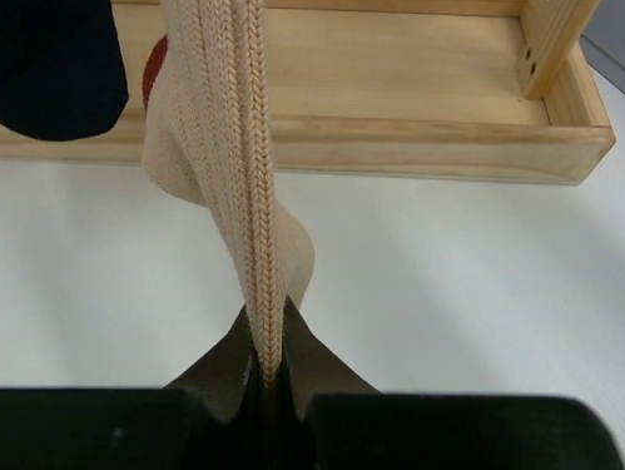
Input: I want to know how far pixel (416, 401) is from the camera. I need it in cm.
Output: 3.5
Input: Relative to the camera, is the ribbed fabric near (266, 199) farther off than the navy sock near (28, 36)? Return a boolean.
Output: false
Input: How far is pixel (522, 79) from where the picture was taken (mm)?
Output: 477
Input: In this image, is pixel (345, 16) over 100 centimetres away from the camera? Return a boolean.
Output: false
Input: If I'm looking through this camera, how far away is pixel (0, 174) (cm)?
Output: 40.0
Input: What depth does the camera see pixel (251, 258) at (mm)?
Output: 88
